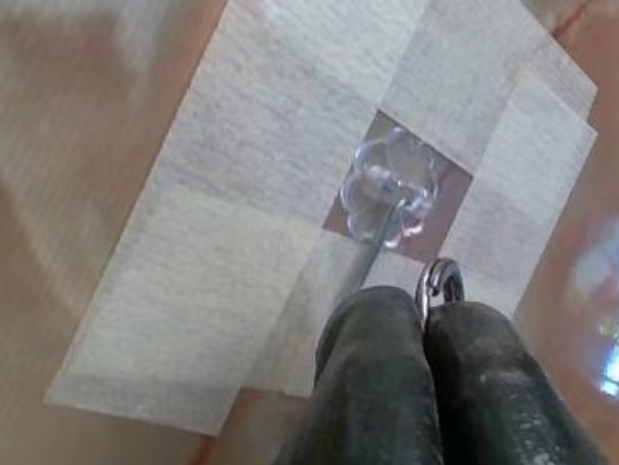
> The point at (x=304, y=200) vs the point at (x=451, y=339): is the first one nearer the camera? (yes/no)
no
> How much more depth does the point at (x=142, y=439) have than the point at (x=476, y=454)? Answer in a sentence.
In this image, the point at (x=142, y=439) is behind the point at (x=476, y=454) by roughly 61 millimeters.
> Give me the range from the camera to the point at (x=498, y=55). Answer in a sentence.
Along the camera's viewing axis, the point at (x=498, y=55) is 140 millimeters out.
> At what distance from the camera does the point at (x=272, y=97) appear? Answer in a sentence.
The range from the camera to the point at (x=272, y=97) is 114 millimeters.
